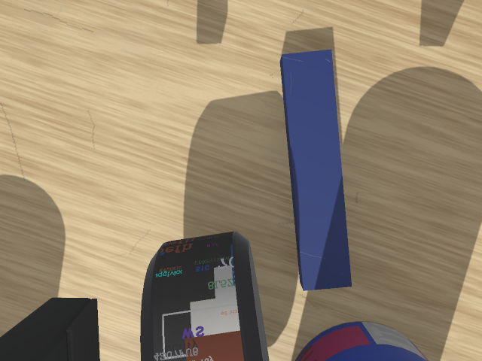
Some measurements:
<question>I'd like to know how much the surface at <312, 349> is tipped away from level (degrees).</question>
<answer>90°</answer>
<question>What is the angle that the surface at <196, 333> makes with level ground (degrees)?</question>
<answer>27°</answer>
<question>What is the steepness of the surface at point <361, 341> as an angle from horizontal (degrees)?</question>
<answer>90°</answer>
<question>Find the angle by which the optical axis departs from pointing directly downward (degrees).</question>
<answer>3°</answer>
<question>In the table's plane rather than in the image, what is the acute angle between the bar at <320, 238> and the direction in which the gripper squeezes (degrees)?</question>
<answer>84°</answer>
